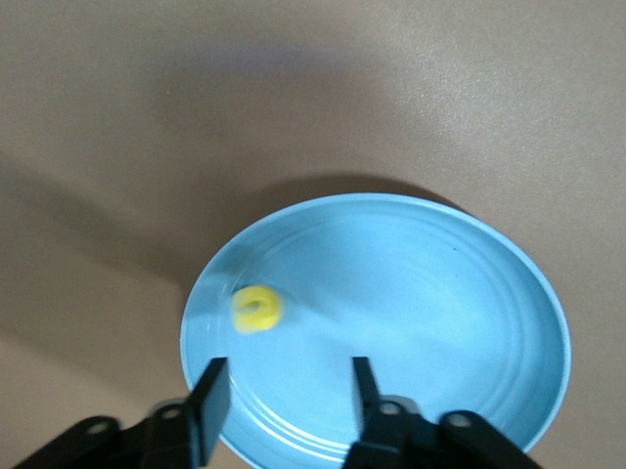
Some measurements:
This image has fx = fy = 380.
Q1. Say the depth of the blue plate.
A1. Roughly 20.1 cm.

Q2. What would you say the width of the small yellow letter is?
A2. Maybe 2.6 cm.

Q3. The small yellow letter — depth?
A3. Maybe 20.4 cm.

